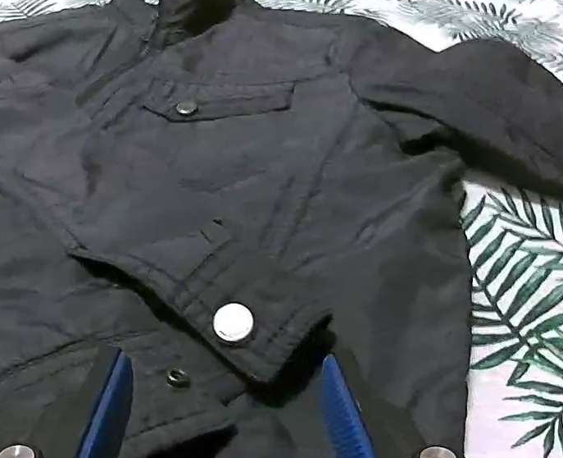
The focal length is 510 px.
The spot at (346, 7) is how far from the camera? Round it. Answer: Depth: 52 centimeters.
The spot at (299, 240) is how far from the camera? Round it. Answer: The spot at (299, 240) sits about 23 centimeters away.
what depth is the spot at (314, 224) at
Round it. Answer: Maybe 24 centimeters.
